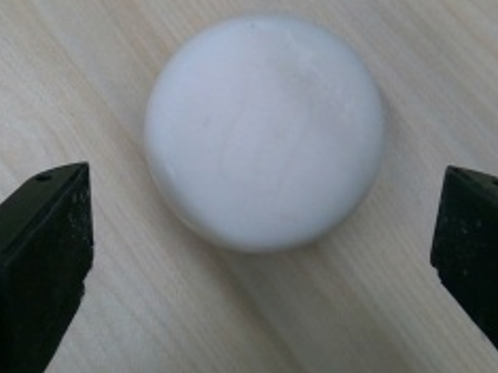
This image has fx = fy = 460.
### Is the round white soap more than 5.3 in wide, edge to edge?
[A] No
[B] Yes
A

